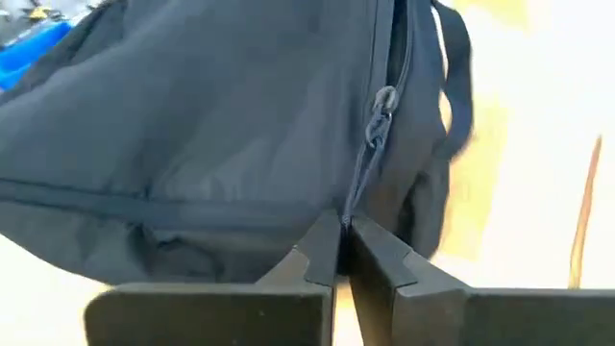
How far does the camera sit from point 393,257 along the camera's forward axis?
72mm

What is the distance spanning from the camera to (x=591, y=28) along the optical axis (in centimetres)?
29.3

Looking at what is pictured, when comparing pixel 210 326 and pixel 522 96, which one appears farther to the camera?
pixel 522 96

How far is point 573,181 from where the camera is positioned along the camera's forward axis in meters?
0.22

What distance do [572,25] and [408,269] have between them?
0.37 meters

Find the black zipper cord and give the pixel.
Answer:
(360, 178)

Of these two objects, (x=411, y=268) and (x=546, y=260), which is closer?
(x=411, y=268)

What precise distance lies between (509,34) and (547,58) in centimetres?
4.4

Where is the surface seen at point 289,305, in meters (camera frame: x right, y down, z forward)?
(-0.002, 0.014, 0.035)

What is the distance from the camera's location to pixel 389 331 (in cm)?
6.1

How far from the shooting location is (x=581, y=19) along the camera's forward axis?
0.30 meters

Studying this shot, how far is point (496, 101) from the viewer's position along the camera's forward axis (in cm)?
26.4

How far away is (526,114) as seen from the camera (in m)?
0.25

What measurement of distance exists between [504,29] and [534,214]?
207mm

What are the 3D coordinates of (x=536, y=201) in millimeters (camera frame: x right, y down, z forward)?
(156, 17, 212)

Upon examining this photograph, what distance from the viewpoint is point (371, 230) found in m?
0.09

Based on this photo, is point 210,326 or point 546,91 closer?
point 210,326

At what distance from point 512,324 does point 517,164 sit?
23.5 cm
